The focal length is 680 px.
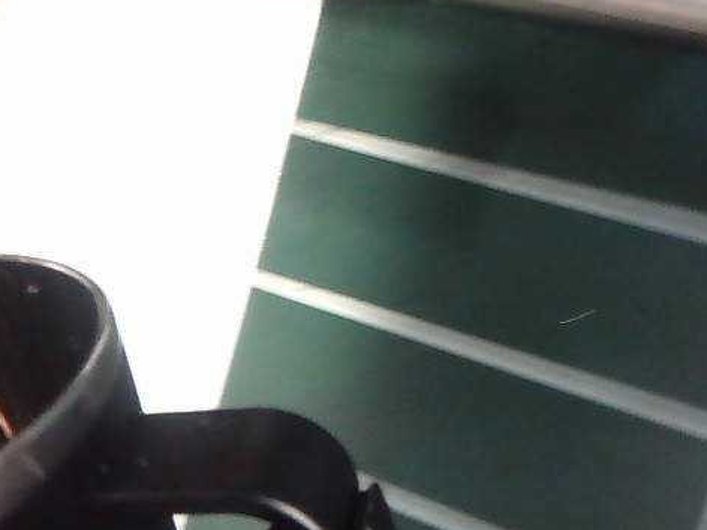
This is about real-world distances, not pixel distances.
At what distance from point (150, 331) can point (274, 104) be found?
0.13 meters

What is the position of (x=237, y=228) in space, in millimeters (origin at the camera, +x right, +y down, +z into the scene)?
(-56, -18, 336)

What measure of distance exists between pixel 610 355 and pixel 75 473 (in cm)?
24.1

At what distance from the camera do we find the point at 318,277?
12.88 inches

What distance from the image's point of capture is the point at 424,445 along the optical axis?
1.015ft

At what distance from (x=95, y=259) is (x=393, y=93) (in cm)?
15.9

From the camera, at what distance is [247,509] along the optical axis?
0.09m

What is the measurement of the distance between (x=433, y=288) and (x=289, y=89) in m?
0.12

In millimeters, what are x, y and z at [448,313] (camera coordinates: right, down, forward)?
(43, 22, 305)

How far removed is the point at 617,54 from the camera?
28.0 cm

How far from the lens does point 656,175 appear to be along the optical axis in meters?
0.28

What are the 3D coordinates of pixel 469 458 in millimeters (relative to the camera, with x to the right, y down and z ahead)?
(52, 86, 302)

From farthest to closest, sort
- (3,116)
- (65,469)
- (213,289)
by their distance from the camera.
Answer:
(213,289) → (3,116) → (65,469)

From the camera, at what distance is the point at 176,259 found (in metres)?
0.34

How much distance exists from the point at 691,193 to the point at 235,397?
0.751 feet

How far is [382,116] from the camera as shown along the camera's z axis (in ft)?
1.04

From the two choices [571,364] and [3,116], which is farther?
[571,364]

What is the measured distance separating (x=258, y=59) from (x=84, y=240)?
11.6 cm

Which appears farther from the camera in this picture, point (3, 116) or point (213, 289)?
point (213, 289)

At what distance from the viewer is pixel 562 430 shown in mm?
289

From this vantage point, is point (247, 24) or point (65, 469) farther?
point (247, 24)

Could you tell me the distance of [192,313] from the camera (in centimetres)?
34.0

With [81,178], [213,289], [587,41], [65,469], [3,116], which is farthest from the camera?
[213,289]
